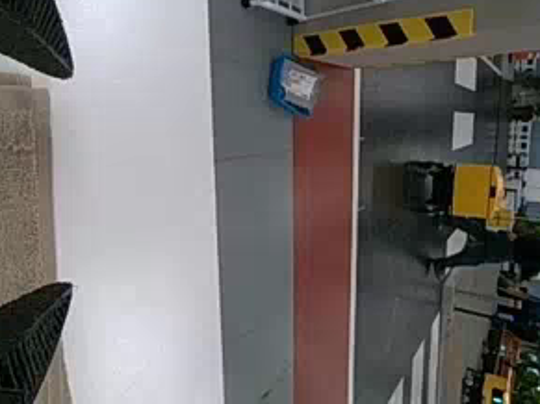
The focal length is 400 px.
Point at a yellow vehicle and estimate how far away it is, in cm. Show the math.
Pixel: (457, 189)
Edge pixels: (458, 215), (460, 165)
Size in the image = √((460 - 458)² + (215 - 165)²) = 50 px
Physical size ≈ 50.9 cm
Depth = focal length × physical size / size in the image = 400 × 50.9 / 50 = 407.2 cm
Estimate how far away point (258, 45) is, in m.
1.796
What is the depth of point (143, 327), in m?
0.344
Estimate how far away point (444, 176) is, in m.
4.188
